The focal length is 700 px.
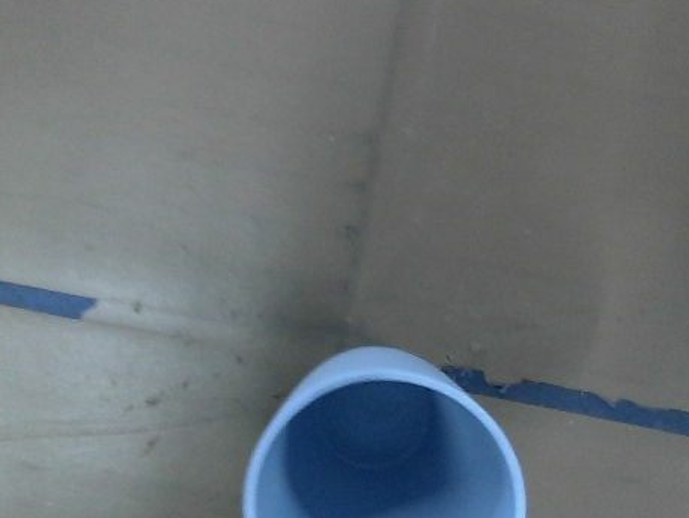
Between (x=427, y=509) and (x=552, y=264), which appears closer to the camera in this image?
(x=427, y=509)

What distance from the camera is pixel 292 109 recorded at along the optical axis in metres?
0.288

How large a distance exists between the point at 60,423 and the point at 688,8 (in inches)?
12.28

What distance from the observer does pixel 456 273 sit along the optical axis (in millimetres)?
290

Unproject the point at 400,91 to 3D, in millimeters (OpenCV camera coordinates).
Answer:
(23, -68, 286)

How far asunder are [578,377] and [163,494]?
0.186 metres

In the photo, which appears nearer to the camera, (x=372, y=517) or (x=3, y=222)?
(x=372, y=517)

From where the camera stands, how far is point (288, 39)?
0.287 meters

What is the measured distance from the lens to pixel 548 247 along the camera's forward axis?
28.8cm

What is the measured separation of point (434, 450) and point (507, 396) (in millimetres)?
41

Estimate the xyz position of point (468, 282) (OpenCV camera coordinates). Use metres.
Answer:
(0.052, 0.010, 0.290)

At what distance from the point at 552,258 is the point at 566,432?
75 mm

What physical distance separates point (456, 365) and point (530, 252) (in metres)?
0.056

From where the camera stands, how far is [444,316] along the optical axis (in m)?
0.291

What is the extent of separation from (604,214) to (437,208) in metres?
0.069

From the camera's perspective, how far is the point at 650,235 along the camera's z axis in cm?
28.6

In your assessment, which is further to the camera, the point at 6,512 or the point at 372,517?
the point at 6,512

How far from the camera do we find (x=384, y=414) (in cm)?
29.1

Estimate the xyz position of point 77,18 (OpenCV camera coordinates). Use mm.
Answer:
(-108, -97, 289)

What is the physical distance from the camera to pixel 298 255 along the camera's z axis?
11.49 inches

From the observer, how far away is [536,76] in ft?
0.932
